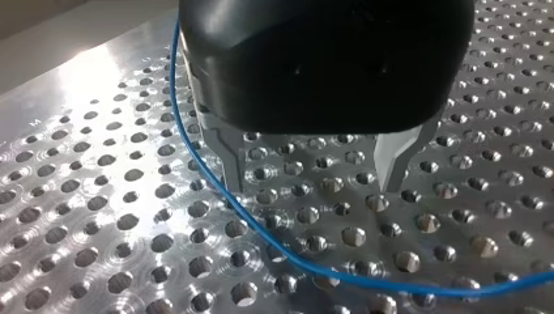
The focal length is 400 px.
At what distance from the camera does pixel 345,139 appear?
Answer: 19.0 cm.
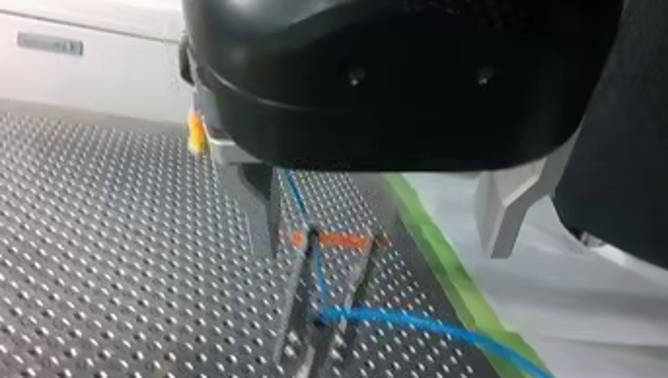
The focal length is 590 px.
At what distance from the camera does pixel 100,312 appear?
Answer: 41.0 cm.
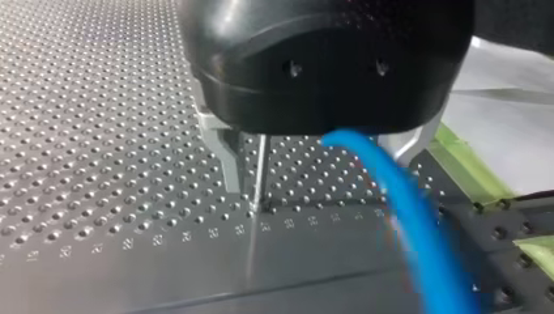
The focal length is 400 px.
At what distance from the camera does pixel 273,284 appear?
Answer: 26.9 cm.
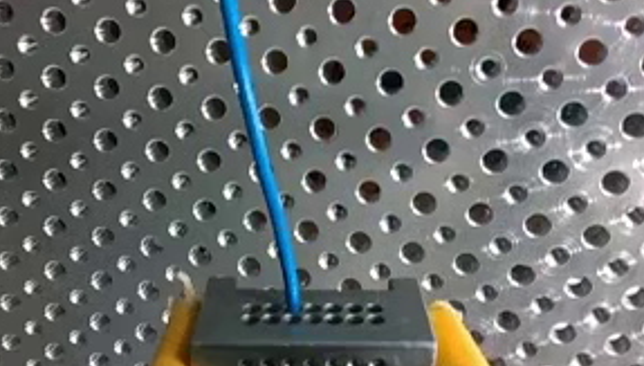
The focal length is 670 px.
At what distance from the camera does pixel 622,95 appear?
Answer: 22.4 cm.
